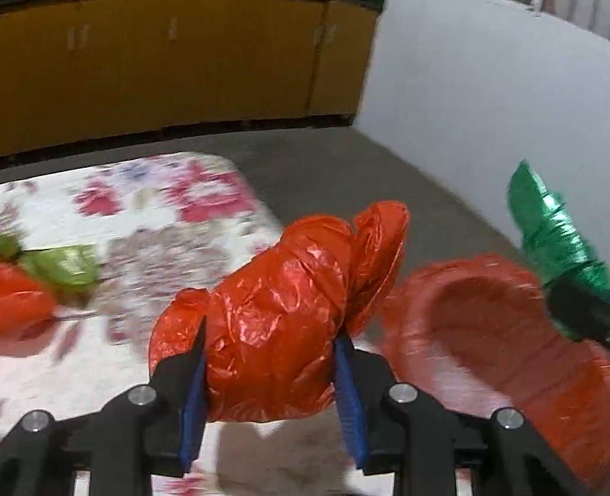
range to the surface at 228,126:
1.745 m
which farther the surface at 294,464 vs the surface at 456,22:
The surface at 456,22
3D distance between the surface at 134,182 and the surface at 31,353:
0.238 m
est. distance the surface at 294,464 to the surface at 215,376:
0.135 m
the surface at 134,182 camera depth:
0.382 m
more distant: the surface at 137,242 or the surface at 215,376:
The surface at 137,242
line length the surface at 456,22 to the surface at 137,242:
1.725 m
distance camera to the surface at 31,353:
0.199 m
